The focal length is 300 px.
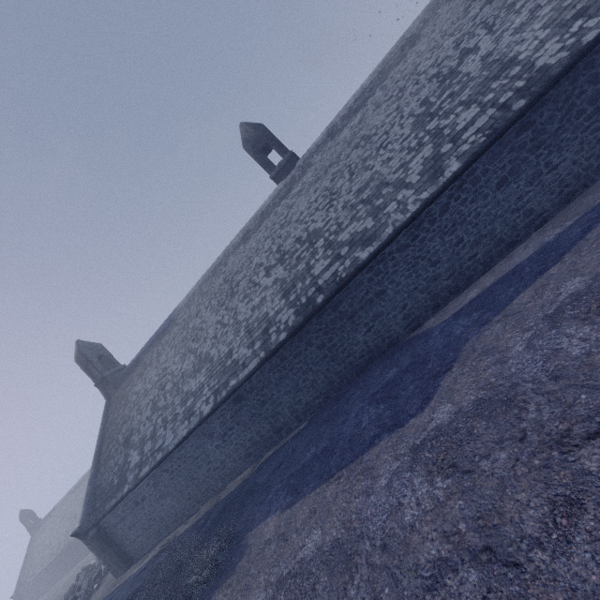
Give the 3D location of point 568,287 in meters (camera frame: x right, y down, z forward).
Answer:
(4.95, -0.23, 5.53)

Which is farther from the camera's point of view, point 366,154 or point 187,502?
point 187,502

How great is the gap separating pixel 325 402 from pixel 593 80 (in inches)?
483

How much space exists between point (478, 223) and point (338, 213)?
4.97 m

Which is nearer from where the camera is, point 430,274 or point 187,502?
point 430,274

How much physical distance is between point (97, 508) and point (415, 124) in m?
23.4

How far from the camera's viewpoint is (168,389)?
51.5 feet

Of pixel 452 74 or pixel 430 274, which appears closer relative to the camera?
pixel 430 274

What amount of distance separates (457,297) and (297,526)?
25.3 ft

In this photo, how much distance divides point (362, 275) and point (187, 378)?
33.3 feet

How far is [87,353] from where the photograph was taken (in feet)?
70.1

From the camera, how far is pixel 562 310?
202 inches

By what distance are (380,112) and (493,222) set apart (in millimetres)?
7491

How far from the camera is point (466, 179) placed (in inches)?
353

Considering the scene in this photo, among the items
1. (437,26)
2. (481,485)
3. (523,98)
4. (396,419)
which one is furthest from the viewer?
(437,26)

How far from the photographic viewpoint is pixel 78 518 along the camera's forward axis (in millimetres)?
42906

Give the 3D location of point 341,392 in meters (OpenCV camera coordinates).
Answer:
(1.54, 3.40, 11.04)

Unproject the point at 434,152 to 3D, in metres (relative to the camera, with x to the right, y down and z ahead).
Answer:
(4.37, -4.79, 9.73)

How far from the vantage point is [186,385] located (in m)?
14.6

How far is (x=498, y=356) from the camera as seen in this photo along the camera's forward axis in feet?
18.1

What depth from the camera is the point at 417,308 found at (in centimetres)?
995

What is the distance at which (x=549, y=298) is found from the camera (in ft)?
18.7

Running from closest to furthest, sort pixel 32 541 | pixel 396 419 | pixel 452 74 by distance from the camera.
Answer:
pixel 396 419
pixel 452 74
pixel 32 541
